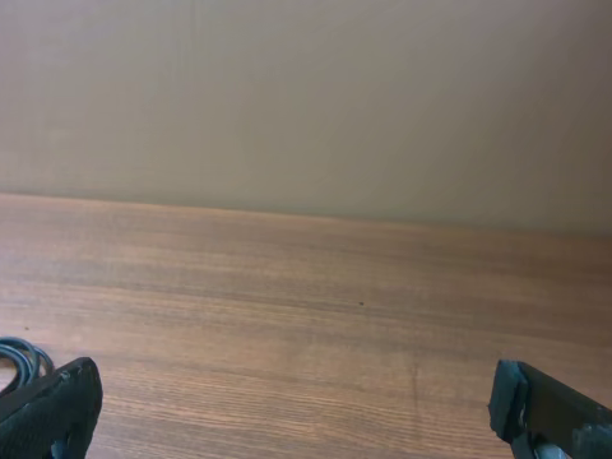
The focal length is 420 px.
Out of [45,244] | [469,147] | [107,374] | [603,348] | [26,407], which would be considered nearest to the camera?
[26,407]

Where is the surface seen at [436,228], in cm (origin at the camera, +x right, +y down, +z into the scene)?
(19.1, -0.1, 60.5)

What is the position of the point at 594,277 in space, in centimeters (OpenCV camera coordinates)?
(34.9, 5.8, 49.8)

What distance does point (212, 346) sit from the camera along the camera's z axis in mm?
370

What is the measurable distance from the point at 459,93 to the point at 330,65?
17.5 centimetres

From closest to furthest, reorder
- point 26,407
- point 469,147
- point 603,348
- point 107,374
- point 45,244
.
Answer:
point 26,407, point 107,374, point 603,348, point 45,244, point 469,147

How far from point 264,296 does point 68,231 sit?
0.31 metres

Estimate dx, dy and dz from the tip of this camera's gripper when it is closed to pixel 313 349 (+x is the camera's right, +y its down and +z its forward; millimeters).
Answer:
(7, 73, 275)

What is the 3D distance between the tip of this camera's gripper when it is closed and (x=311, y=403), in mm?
243

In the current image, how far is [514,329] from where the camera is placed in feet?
1.33

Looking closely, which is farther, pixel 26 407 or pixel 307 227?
pixel 307 227

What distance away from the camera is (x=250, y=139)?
0.60 metres

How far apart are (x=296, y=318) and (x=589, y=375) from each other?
0.859ft

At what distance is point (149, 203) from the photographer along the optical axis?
26.11 inches

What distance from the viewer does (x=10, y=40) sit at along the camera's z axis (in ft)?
1.88

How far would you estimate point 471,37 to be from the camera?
1.698 feet

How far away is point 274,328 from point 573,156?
476mm

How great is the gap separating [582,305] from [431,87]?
0.32 m

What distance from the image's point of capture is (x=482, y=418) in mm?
310

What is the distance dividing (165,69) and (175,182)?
0.548 feet

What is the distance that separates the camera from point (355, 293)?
45.0cm

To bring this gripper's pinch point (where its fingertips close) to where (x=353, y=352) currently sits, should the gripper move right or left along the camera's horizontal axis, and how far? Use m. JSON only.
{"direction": "right", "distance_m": 0.044}

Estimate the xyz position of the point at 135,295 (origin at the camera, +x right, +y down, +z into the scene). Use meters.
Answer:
(-0.179, 0.069, 0.433)

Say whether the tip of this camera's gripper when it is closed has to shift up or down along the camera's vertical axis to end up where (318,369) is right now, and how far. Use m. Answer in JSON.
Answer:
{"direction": "down", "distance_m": 0.083}

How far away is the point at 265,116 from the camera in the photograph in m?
0.58

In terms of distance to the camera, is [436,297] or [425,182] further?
[425,182]

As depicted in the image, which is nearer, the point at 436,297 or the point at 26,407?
the point at 26,407
